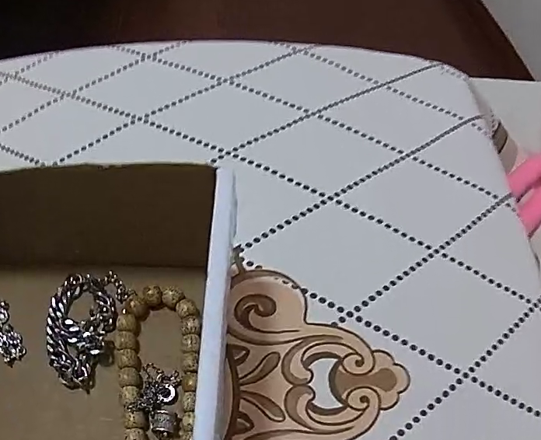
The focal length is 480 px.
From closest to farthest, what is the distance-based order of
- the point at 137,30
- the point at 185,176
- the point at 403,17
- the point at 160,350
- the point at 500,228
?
1. the point at 185,176
2. the point at 160,350
3. the point at 500,228
4. the point at 137,30
5. the point at 403,17

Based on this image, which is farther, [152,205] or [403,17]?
[403,17]

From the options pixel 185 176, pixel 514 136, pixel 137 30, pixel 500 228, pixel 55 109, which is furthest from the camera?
pixel 137 30

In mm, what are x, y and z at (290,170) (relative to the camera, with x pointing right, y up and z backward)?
(11, 27, -265)

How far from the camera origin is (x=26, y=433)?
0.173m

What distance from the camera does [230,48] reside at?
1.086 feet

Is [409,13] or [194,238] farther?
[409,13]

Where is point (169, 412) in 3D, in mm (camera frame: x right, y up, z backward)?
(-41, -77, -179)

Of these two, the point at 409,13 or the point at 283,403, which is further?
the point at 409,13

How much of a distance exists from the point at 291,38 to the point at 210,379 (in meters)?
1.108

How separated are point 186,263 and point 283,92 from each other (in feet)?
0.467

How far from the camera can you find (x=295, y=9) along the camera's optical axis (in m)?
1.202

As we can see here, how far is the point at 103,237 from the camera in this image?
20.2 cm

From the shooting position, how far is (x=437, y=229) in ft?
0.818

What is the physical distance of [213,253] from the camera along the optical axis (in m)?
0.149

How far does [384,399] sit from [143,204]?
0.131 m

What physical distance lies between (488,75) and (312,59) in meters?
0.995

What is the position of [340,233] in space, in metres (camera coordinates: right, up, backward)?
(0.035, -0.006, -0.243)

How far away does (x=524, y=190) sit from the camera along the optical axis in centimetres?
58.9

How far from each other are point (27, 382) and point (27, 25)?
127.7cm

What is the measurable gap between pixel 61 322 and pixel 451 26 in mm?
1354

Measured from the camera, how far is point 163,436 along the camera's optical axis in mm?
174

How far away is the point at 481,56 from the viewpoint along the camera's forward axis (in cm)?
116.9
